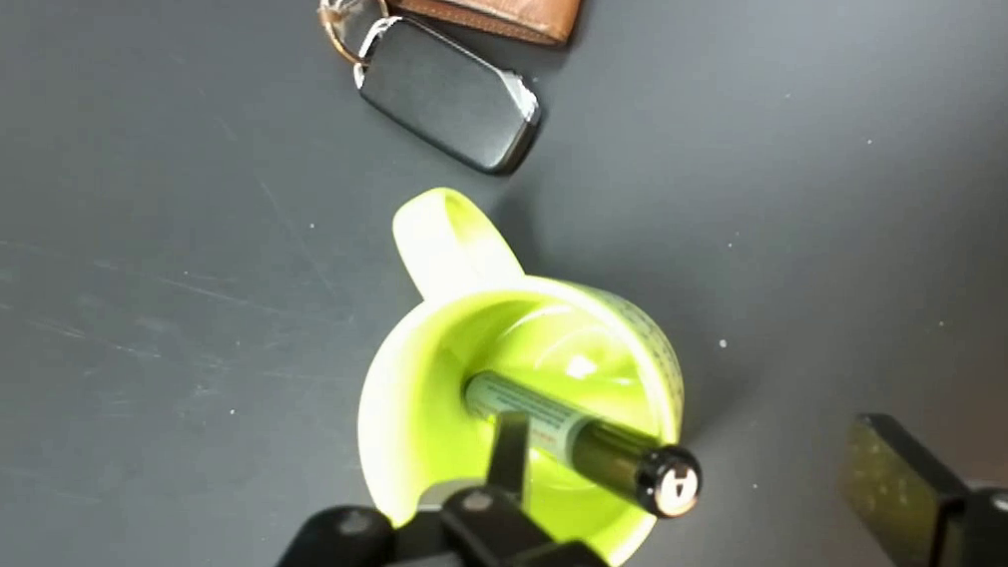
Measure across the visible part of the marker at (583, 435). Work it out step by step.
Real size ≈ 1.7 cm
Endpoints: (568, 468), (593, 415)
Size in the image = √((593 − 568)² + (468 − 415)²) = 59 px
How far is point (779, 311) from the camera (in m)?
0.27
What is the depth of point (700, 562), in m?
0.29
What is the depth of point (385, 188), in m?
0.29
